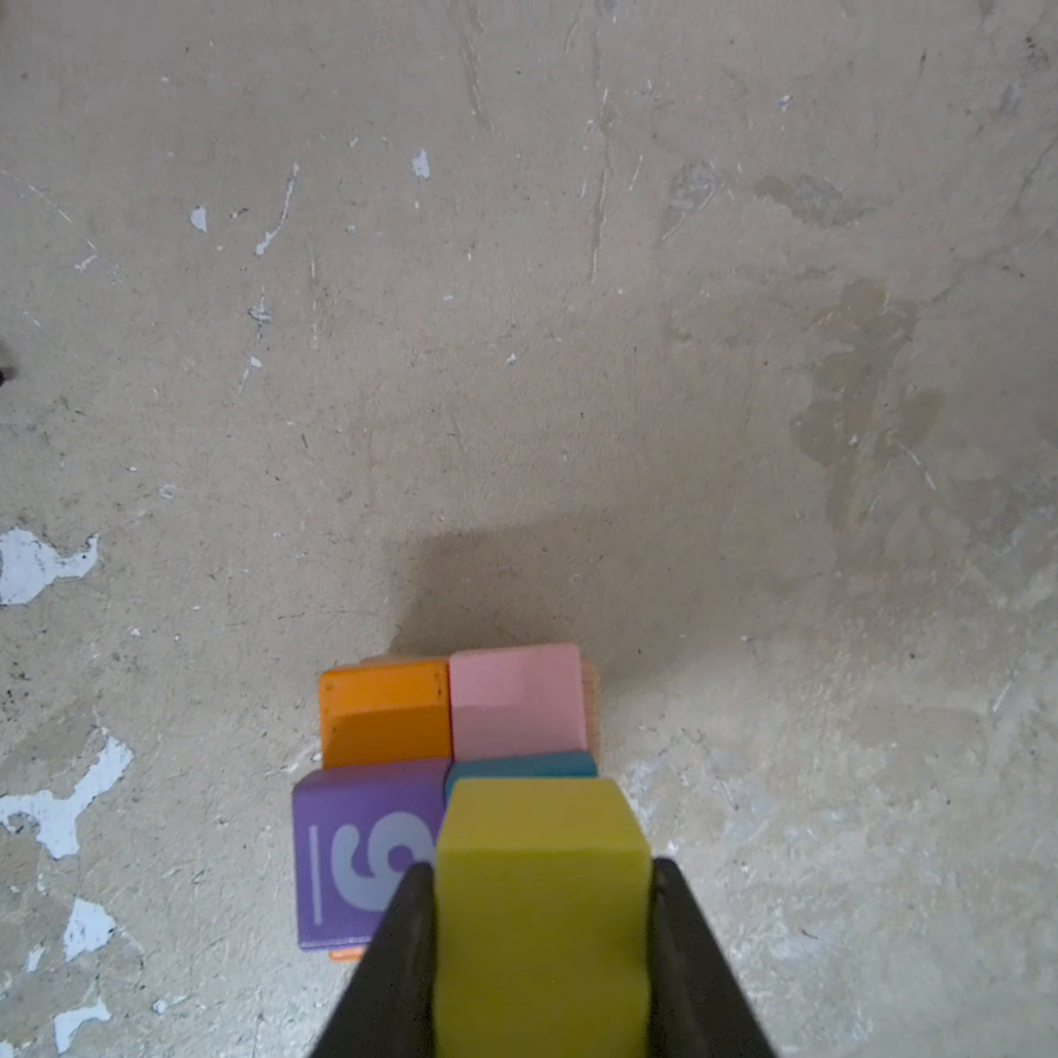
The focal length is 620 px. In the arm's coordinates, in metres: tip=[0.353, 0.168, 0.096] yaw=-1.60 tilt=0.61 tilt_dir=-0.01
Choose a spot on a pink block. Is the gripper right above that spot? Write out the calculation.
Pink block: pixel (514, 702)
Going straight down, the gripper lands at: (524, 904)
Error right in the image ≈ -0.003 m
Error up in the image ≈ 0.025 m
Image right, in the arm's axes = (cos(yaw), sin(yaw)) = (cos(-1.60), sin(-1.60)) = (-0.029, -1.000)
Image up, in the arm's axes = (-sin(yaw), cos(yaw)) = (1.000, -0.029)
Move = error right × image right + error up × image up = -0.003 × (-0.029, -1.000) + 0.025 × (1.000, -0.029) = (0.025, 0.002) m
Target = tip + move = (0.353, 0.168) + (0.025, 0.002) = (0.378, 0.170) m
Distance to move = √(0.025² + 0.002²) = 0.025 m
Lined up (within 0.02 m)? 0.025 ≥ 0.02, so no
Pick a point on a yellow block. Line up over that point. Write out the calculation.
Yellow block: pixel (539, 955)
Going straight down, the gripper lands at: (524, 904)
Error right in the image ≈ 0.002 m
Error up in the image ≈ -0.004 m
Image right, in the arm's axes = (cos(yaw), sin(yaw)) = (cos(-1.60), sin(-1.60)) = (-0.029, -1.000)
Image up, in the arm's axes = (-sin(yaw), cos(yaw)) = (1.000, -0.029)
Move = error right × image right + error up × image up = 0.002 × (-0.029, -1.000) + (-0.004) × (1.000, -0.029) = (-0.004, -0.002) m
Target = tip + move = (0.353, 0.168) + (-0.004, -0.002) = (0.349, 0.166) m
Distance to move = √((-0.004)² + (-0.002)²) = 0.004 m
Lined up to begin with (within 0.02 m)? 0.004 < 0.02, so yes
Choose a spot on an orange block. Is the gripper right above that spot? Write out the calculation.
Orange block: pixel (385, 711)
Going straight down, the gripper lands at: (524, 904)
Error right in the image ≈ -0.032 m
Error up in the image ≈ 0.023 m
Image right, in the arm's axes = (cos(yaw), sin(yaw)) = (cos(-1.60), sin(-1.60)) = (-0.029, -1.000)
Image up, in the arm's axes = (-sin(yaw), cos(yaw)) = (1.000, -0.029)
Move = error right × image right + error up × image up = -0.032 × (-0.029, -1.000) + 0.023 × (1.000, -0.029) = (0.024, 0.031) m
Target = tip + move = (0.353, 0.168) + (0.024, 0.031) = (0.377, 0.199) m
Distance to move = √(0.024² + 0.031²) = 0.039 m
Lined up (within 0.02 m)? 0.039 ≥ 0.02, so no
